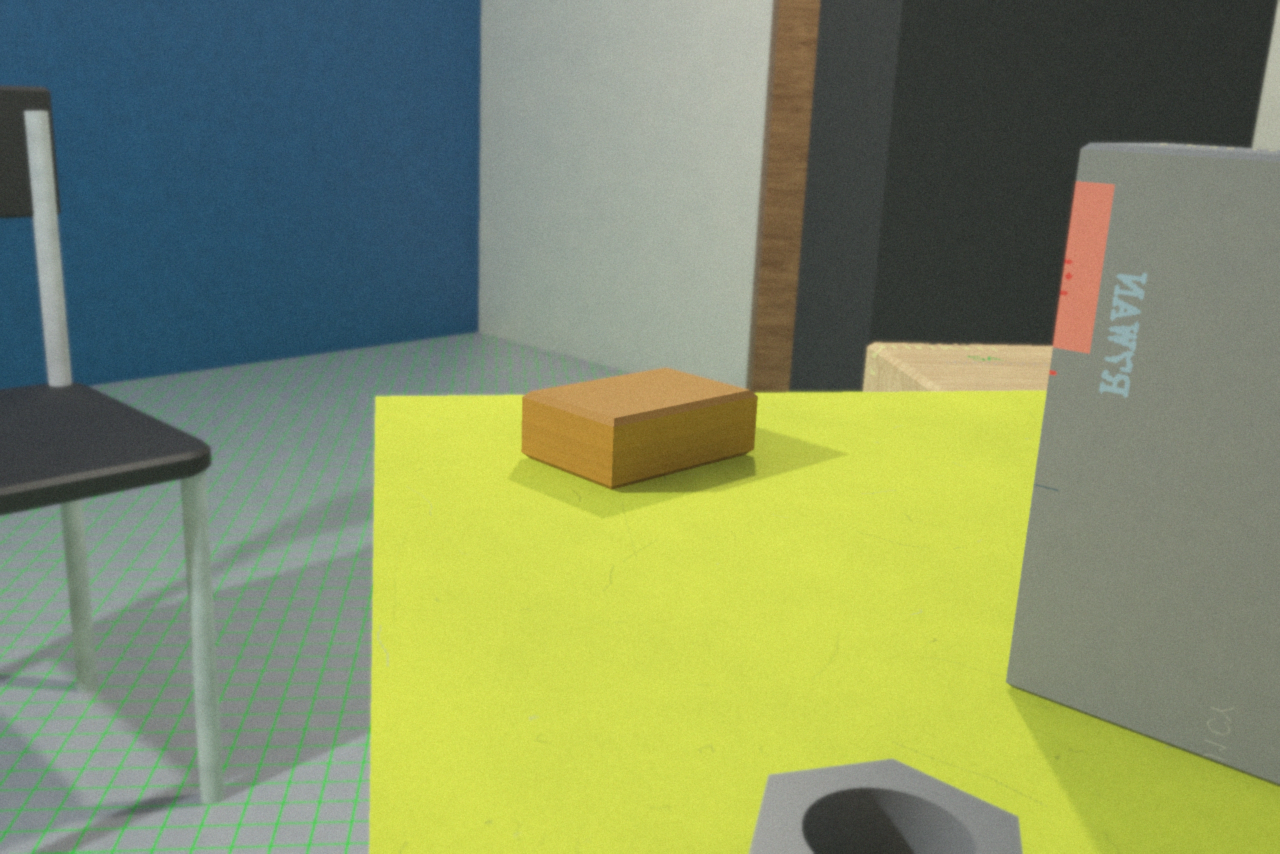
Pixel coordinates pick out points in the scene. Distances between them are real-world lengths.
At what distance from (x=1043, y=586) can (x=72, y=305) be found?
356.7cm

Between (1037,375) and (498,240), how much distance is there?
12.933 ft

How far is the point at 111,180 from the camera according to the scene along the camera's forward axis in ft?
10.88

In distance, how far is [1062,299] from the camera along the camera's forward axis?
6.34 inches

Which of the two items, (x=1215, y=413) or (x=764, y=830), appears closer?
(x=764, y=830)

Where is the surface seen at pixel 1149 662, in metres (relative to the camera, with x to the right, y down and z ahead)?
(0.069, 0.032, 0.162)

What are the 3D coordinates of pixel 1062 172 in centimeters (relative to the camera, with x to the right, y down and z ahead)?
(49.9, -30.0, 140.0)

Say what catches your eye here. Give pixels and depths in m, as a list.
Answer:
- block (637,426): 0.256 m

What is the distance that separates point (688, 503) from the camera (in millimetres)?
251

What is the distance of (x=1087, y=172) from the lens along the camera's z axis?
0.16 m

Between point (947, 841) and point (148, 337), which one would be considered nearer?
point (947, 841)

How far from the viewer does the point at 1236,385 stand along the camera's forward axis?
148 mm

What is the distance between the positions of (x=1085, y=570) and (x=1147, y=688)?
0.70 inches

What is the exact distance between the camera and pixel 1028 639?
0.17 meters

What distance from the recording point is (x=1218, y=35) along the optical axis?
1377mm

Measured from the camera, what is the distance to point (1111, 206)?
0.15 meters

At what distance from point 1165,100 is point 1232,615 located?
55.50 inches
